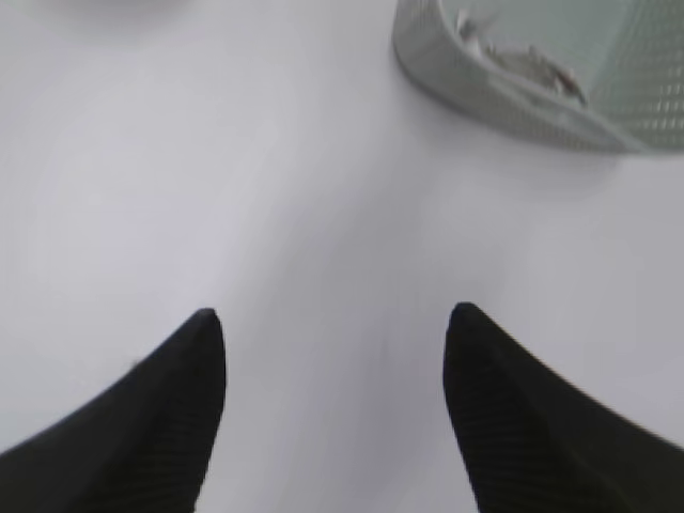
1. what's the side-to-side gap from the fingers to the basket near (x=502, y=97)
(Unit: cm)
right 7.2 centimeters
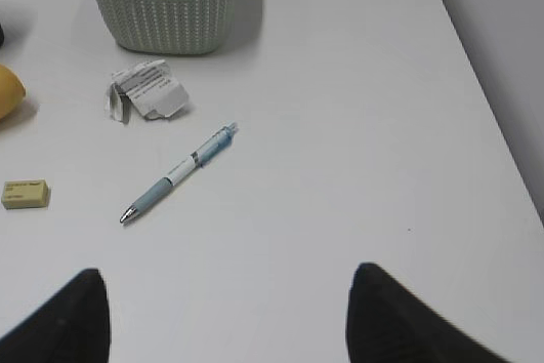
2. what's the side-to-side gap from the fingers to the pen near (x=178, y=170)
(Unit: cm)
left 4.0 centimeters
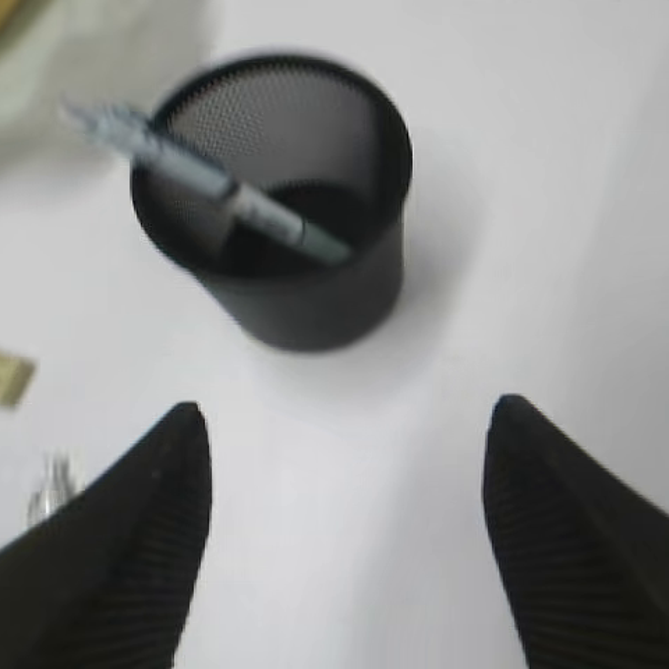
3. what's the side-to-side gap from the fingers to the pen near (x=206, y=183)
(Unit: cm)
left 4.4 centimeters
